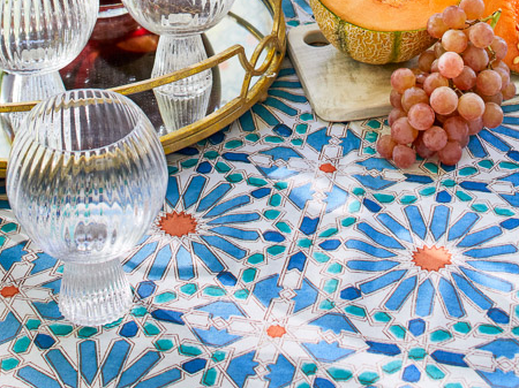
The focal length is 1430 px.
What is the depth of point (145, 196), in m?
0.876
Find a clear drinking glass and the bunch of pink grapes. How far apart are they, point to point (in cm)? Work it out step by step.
Clear drinking glass: pixel (87, 192), depth ≈ 86.2 cm
Bunch of pink grapes: pixel (448, 89), depth ≈ 102.8 cm
Offset across the image ≈ 24.2 cm
Depth offset = 102.8 - 86.2 = 16.6 cm
Total distance = √(offset across the image² + depth offset²) = √(24.2² + 16.6²) = 29.3 cm
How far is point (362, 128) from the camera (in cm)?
108.5
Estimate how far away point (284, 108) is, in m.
1.107
